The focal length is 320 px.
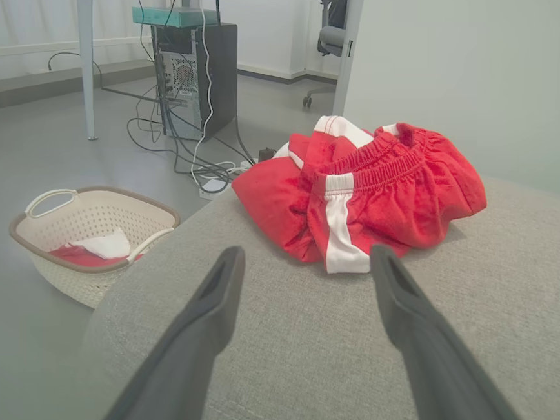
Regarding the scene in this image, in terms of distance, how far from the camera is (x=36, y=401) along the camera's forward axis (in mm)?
528

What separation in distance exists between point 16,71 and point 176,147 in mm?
1131

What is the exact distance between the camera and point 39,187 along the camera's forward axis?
1.117 meters

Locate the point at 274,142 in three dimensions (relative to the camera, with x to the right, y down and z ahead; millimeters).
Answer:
(-29, -338, 1590)

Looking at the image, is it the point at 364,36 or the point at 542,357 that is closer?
the point at 542,357

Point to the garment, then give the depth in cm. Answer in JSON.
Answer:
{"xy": [364, 192], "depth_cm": 25.3}

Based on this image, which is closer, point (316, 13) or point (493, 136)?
point (493, 136)

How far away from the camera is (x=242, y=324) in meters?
0.234

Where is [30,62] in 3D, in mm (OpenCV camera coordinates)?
(-1365, -807, 1797)

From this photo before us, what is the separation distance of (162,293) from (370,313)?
162mm

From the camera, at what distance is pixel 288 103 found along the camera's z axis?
2.121 meters

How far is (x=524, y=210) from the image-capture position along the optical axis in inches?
14.38

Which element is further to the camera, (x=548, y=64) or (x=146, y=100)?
(x=146, y=100)

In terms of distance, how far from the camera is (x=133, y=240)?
2.590 feet

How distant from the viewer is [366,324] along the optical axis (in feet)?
0.752

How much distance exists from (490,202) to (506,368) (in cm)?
24.1

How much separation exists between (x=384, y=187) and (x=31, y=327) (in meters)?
0.740

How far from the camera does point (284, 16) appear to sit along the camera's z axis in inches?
89.91
